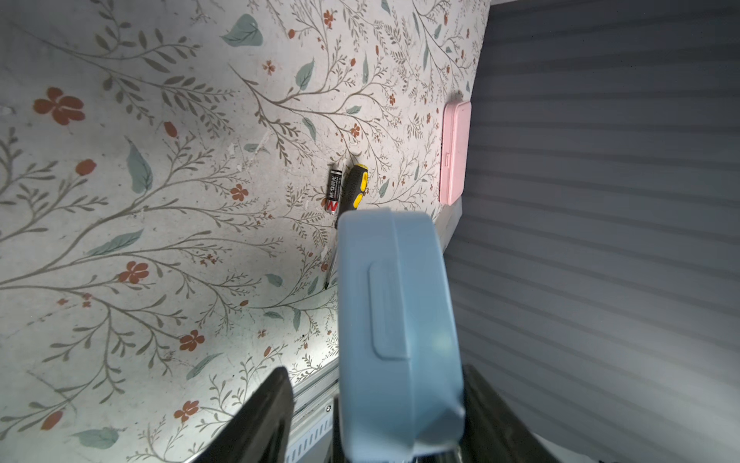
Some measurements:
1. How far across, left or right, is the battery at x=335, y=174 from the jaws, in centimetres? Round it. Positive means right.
-4
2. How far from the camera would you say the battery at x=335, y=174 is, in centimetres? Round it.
29
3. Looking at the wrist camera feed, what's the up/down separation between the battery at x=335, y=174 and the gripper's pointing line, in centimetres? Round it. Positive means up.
+1
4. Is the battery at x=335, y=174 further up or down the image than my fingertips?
up
